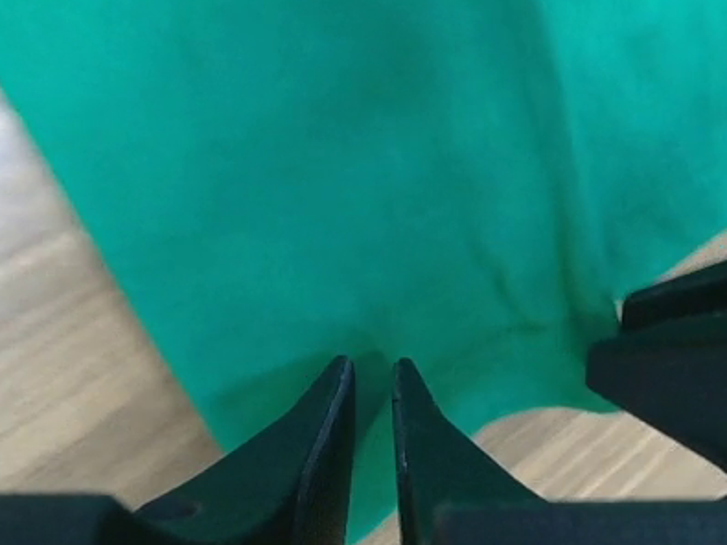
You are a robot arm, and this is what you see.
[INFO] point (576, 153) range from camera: 6.4 in.
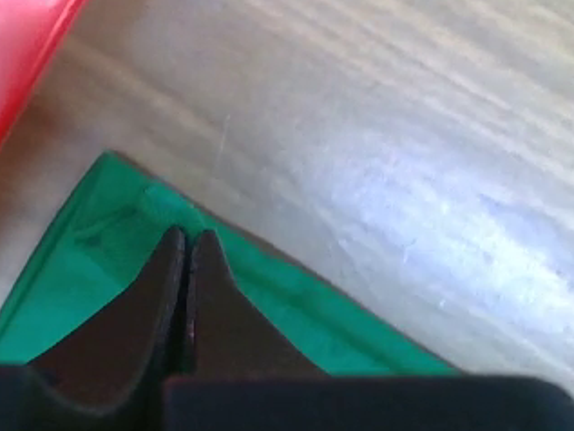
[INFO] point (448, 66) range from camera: 8.0 in.
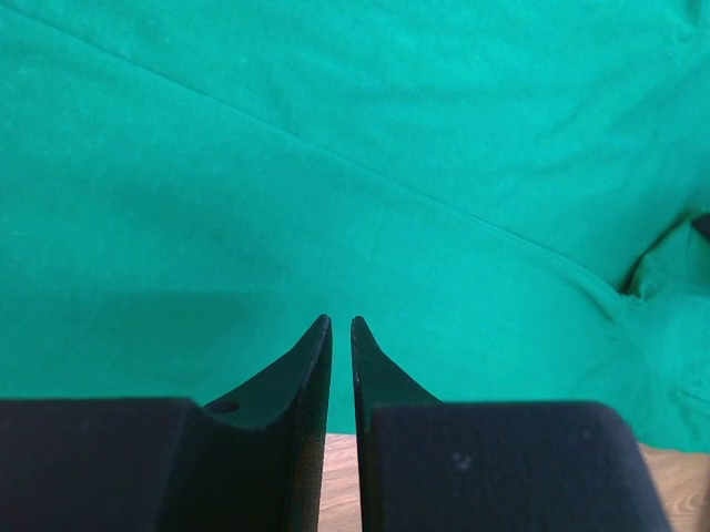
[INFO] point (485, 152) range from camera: 8.9 in.
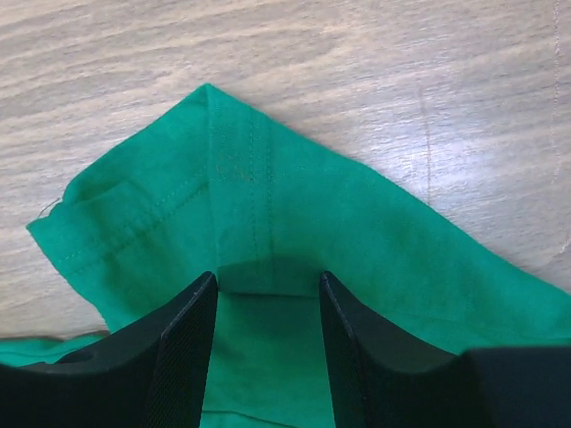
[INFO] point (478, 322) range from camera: 5.8 in.
